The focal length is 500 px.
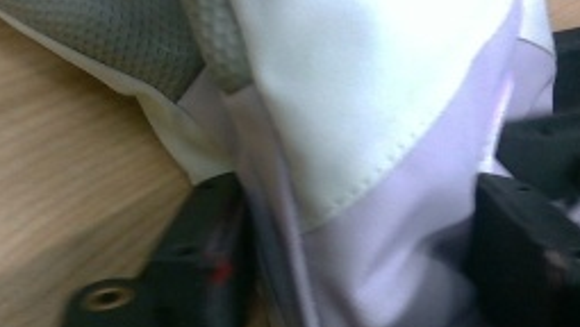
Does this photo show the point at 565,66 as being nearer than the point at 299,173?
No

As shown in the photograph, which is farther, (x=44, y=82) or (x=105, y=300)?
(x=44, y=82)

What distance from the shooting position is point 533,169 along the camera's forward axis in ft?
0.332

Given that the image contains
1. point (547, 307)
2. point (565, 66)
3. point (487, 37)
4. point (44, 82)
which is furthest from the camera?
point (565, 66)

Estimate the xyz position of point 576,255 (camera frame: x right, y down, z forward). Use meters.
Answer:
(0.038, 0.012, 0.063)

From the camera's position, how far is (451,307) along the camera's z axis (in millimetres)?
84

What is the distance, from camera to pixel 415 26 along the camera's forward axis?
0.077 m

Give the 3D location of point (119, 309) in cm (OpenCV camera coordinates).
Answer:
(-2.2, 1.9, 6.4)

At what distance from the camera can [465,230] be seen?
0.086 metres

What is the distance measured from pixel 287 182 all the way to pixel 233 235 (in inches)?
0.48

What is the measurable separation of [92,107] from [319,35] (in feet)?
0.205

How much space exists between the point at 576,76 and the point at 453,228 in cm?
7.7

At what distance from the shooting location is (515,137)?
0.318ft

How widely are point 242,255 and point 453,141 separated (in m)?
0.040

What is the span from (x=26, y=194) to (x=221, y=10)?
0.055 metres

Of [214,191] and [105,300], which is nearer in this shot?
[105,300]

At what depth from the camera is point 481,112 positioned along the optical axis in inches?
3.44

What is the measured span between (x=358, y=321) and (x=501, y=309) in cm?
2.3

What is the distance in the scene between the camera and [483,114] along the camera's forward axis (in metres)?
0.088

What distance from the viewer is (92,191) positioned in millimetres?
103

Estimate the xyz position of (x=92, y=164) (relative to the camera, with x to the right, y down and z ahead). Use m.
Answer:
(-0.041, 0.000, 0.106)

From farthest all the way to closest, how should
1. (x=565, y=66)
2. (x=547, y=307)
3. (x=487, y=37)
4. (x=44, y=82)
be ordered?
(x=565, y=66), (x=44, y=82), (x=487, y=37), (x=547, y=307)

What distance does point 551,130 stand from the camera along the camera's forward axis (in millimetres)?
98
